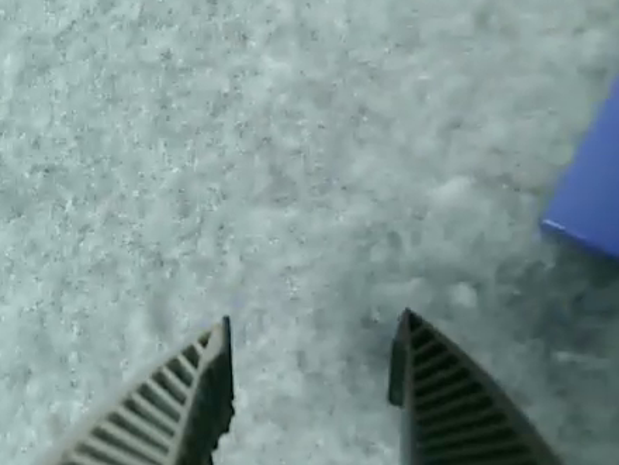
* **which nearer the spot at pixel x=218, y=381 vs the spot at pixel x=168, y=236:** The spot at pixel x=218, y=381.
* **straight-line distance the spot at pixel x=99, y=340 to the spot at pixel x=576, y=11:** 139 mm.
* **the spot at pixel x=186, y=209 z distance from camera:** 166 mm.
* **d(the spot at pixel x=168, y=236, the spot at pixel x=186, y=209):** 9 mm.
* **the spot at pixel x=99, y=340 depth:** 169 mm.
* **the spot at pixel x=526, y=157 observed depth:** 141 mm.
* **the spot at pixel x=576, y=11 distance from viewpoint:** 142 mm.
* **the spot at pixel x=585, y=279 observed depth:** 132 mm.
